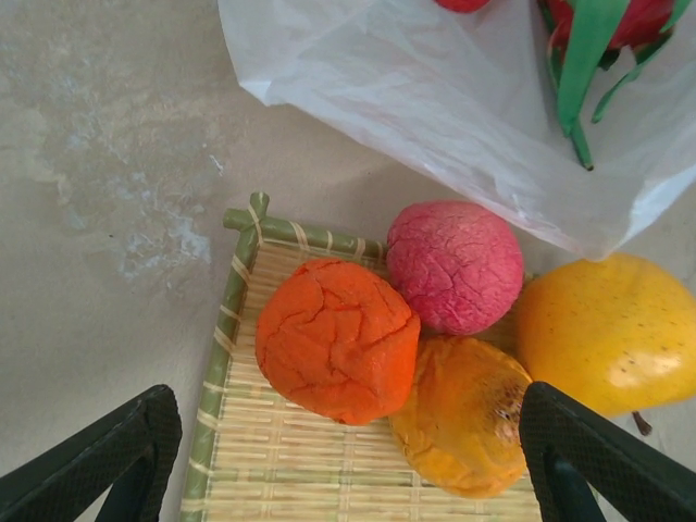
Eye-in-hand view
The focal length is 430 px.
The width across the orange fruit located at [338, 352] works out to 60 mm.
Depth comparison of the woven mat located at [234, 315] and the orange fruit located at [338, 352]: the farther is the woven mat.
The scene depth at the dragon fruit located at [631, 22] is 260 mm.
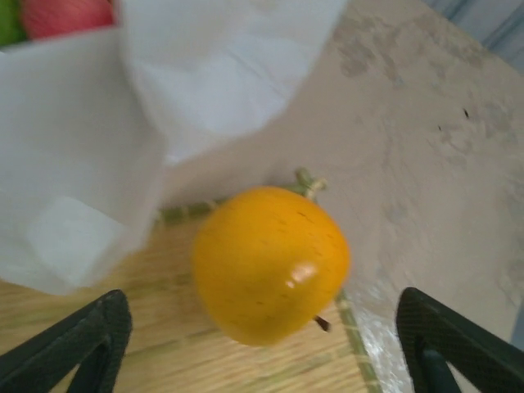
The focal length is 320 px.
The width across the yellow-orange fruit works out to 72 mm.
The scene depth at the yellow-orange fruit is 136 mm.
